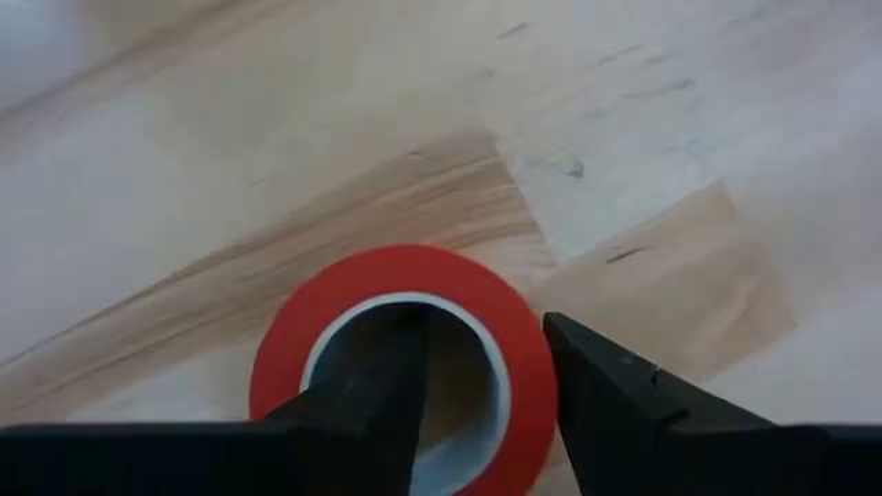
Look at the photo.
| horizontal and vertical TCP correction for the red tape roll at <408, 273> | 1.7 cm to the left, then 2.1 cm up. |
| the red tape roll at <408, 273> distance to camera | 9.0 cm. |
